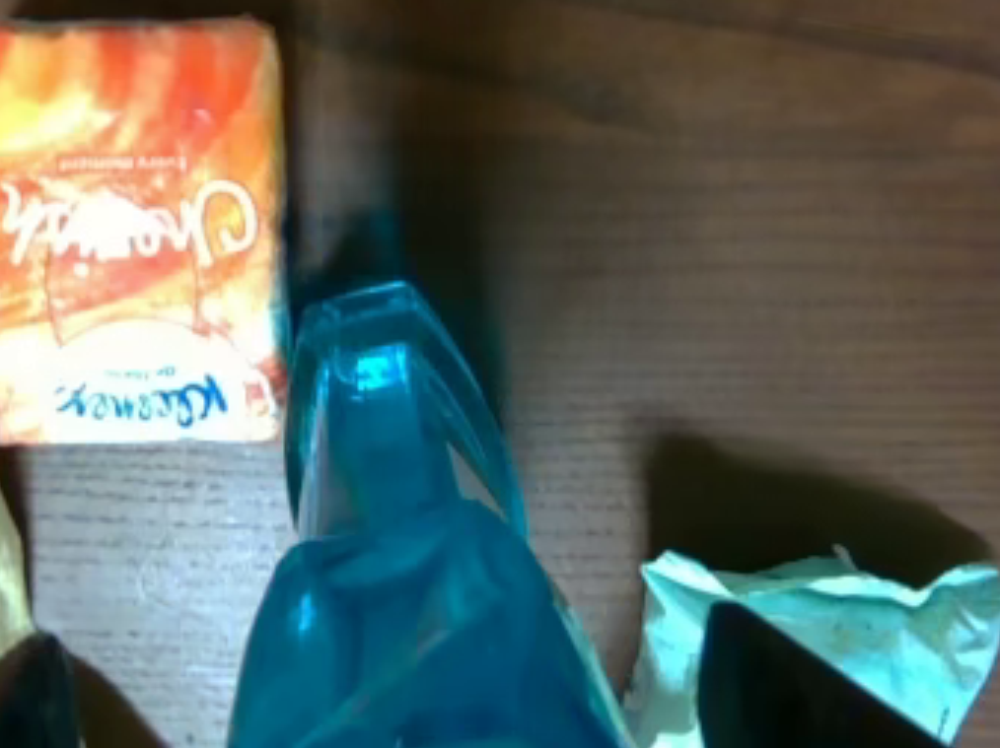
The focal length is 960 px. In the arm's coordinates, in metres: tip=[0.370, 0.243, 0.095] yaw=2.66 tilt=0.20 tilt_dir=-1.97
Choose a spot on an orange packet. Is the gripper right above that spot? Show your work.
Orange packet: at (122, 110)
Going straight down, the gripper lands at: (372, 407)
Gap right in the image ≈ -0.040 m
Gap up in the image ≈ 0.058 m
Image right, in the arm's axes = (cos(yaw), sin(yaw)) = (cos(2.66), sin(2.66)) = (-0.886, 0.463)
Image up, in the arm's axes = (-sin(yaw), cos(yaw)) = (-0.463, -0.886)
Move = gap right × image right + gap up × image up = -0.040 × (-0.886, 0.463) + 0.058 × (-0.463, -0.886) = (0.009, -0.070) m
Target = tip + move = (0.370, 0.243) + (0.009, -0.070) = (0.379, 0.173) m
Distance to move = √(0.009² + (-0.070)²) = 0.071 m
Lined up (within 0.02 m)? 0.071 ≥ 0.02, so no
